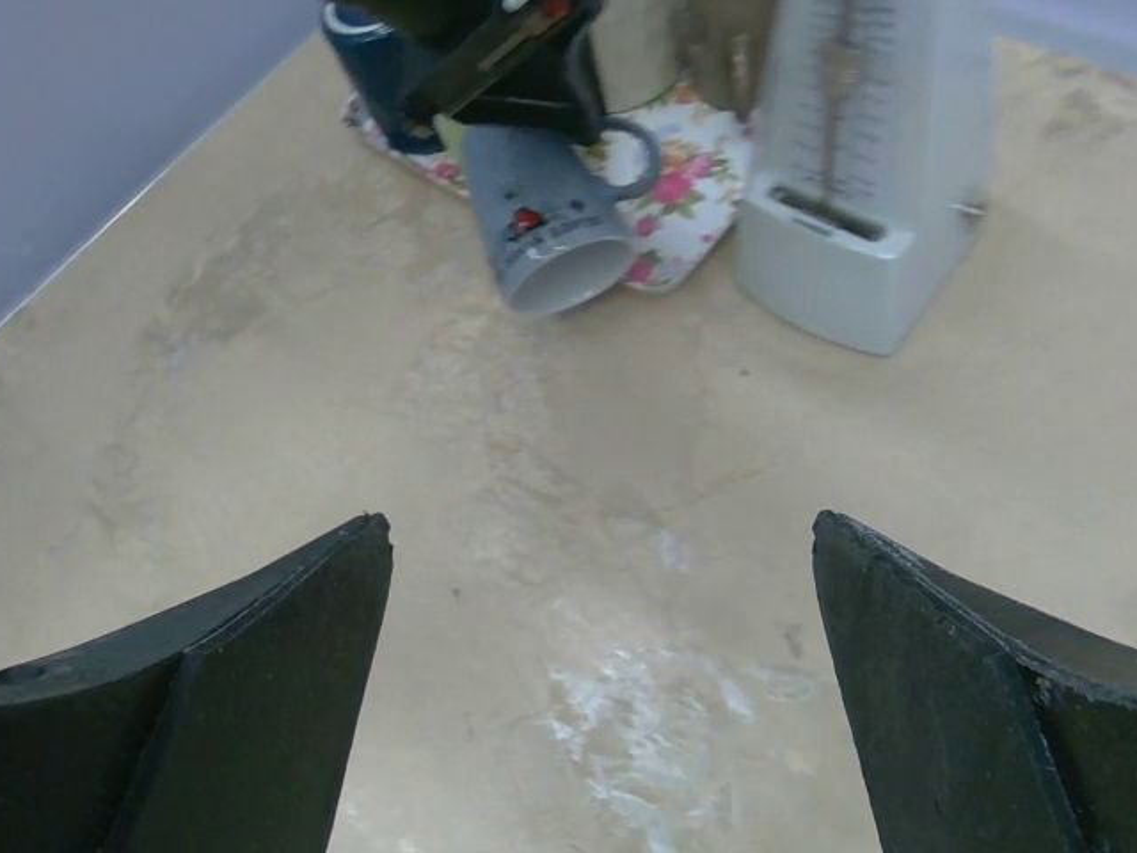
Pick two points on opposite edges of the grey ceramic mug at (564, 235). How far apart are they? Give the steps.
Physical size ~ 8.1 cm
Endpoints: (559, 133), (568, 308)
Size in the image = sqrt((568 - 559)**2 + (308 - 133)**2) = 175 px
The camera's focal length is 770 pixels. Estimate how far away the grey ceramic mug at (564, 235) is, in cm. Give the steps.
Depth = focal length * physical size / size in the image = 770 * 8.1 / 175 = 35.6 cm
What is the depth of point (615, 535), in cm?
36.8
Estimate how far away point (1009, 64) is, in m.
0.431
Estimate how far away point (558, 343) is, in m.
0.422
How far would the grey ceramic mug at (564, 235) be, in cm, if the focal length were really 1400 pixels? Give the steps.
Depth = focal length * physical size / size in the image = 1400 * 8.1 / 175 = 64.8 cm
